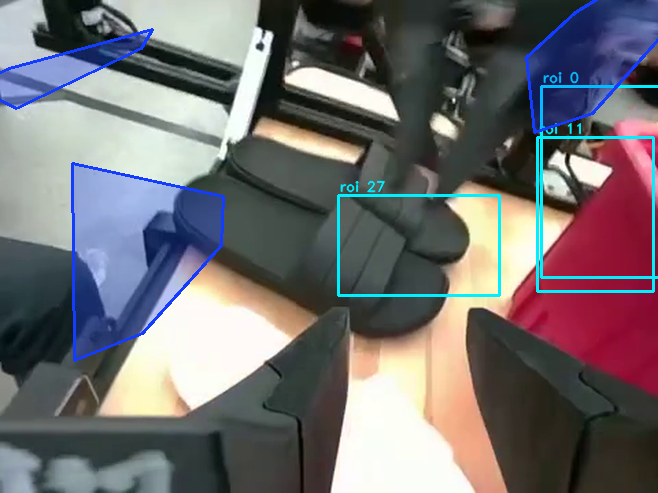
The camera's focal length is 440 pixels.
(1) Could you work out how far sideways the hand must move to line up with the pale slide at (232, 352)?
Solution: 4.3in left
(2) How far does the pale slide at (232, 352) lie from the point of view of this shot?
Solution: 13.0in
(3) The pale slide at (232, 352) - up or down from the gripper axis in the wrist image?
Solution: Down
